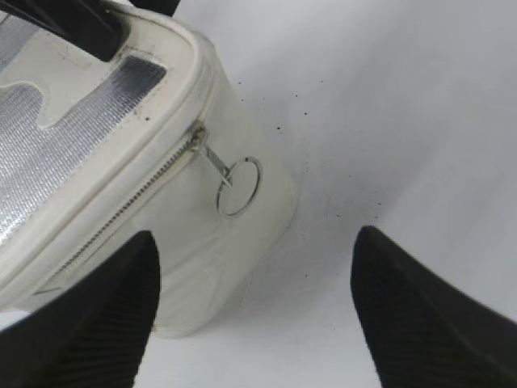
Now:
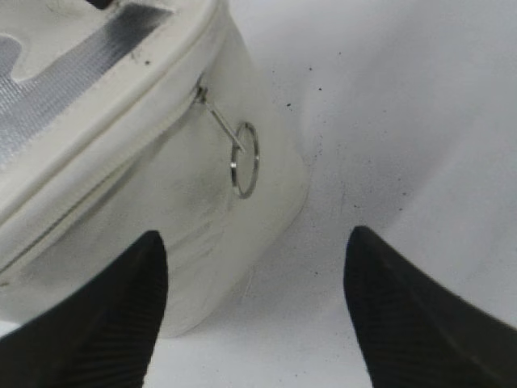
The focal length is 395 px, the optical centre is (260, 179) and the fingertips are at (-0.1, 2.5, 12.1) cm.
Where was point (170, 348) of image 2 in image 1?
[180, 346]
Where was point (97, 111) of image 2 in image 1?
[110, 160]
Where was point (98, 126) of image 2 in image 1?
[111, 172]
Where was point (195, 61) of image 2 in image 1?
[184, 116]
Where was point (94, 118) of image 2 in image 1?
[109, 165]
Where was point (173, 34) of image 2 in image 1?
[166, 94]
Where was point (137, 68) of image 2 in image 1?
[139, 123]
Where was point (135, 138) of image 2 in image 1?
[139, 181]
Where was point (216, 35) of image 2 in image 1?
[201, 93]
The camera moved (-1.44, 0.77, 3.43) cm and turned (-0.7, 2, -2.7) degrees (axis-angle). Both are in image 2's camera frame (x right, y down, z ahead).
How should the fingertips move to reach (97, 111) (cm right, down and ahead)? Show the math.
In image 1: (110, 160)
Lens distortion: small
Corrected for the turn = (110, 160) rotated by (0.7, -2, 2.7) degrees = (95, 147)
Parallax in y = 147 - 111 = 36 px
Pixels from centre = 147 - 179 = -32 px
Depth = (focal length * move down - pixels from centre * move ahead) / parallax = (395 * 0.77 - (-32) * 3.43) / 36 = (304.15 - (-109.76)) / 36 = 413.91 / 36 = 11.5 cm
Right of the camera = (x - centre x) * depth / focal length = (97 - 260) * 11.5 / 395 = -4.7 cm
Down from the camera = (y - centre y) * depth / focal length = (111 - 179) * 11.5 / 395 = -2.0 cm
From the fingertips = (right, down, depth) - fingertips = (-4.7, -2.0, 11.5) - (-0.1, 2.5, 12.1) = (-4.6, -4.5, -0.6) cm
Between the fingers? no
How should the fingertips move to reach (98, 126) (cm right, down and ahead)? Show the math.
In image 1: (111, 172)
Lens distortion: small
Corrected for the turn = (111, 172) rotated by (0.7, -2, 2.7) degrees = (96, 160)
Parallax in y = 160 - 126 = 34 px
Pixels from centre = 160 - 179 = -19 px
Depth = (focal length * move down - pixels from centre * move ahead) / parallax = (395 * 0.77 - (-19) * 3.43) / 34 = (304.15 - (-65.17)) / 34 = 369.32 / 34 = 10.9 cm
Right of the camera = (x - centre x) * depth / focal length = (98 - 260) * 10.9 / 395 = -4.5 cm
Down from the camera = (y - centre y) * depth / focal length = (126 - 179) * 10.9 / 395 = -1.5 cm
From the fingertips = (right, down, depth) - fingertips = (-4.5, -1.5, 10.9) - (-0.1, 2.5, 12.1) = (-4.4, -4.0, -1.2) cm
Between the fingers? no
